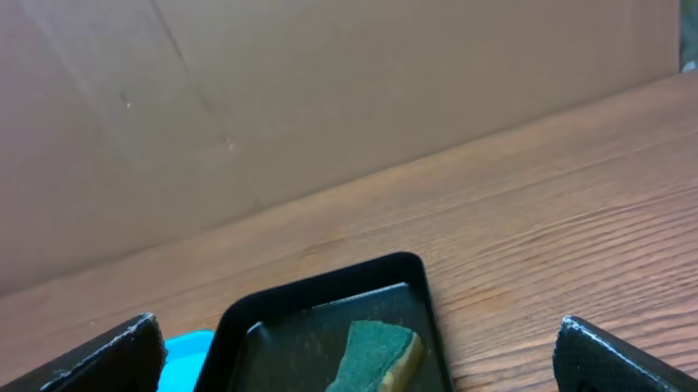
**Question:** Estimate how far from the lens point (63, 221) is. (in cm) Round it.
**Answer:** Point (63, 221) sits about 66 cm away.

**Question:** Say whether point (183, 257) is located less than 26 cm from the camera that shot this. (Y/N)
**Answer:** N

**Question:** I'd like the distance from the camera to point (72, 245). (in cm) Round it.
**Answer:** Looks like 68 cm.

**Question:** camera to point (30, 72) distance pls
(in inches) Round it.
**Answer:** Its depth is about 21 in.

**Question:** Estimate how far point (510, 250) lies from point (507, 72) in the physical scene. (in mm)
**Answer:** Best guess: 310 mm.

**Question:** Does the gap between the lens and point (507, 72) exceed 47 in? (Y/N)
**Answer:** N

